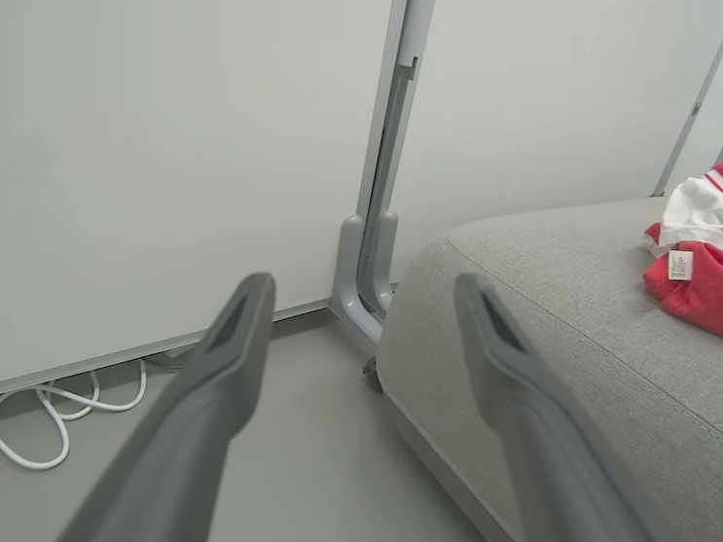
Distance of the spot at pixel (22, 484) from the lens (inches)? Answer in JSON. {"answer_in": 22.6}
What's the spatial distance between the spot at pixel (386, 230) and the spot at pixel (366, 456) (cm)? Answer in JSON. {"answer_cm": 38.3}
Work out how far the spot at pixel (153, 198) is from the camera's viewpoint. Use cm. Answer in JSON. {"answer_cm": 59.6}
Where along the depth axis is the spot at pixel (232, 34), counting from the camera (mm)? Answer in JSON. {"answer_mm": 552}
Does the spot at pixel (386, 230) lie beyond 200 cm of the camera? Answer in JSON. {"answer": false}
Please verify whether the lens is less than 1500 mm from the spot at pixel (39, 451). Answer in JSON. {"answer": true}
